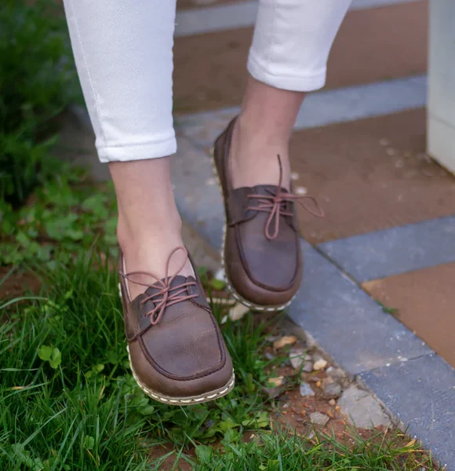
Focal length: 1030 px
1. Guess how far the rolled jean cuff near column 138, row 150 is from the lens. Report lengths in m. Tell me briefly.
It's 1.2 meters away.
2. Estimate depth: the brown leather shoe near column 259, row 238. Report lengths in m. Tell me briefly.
The depth is 1.3 meters.
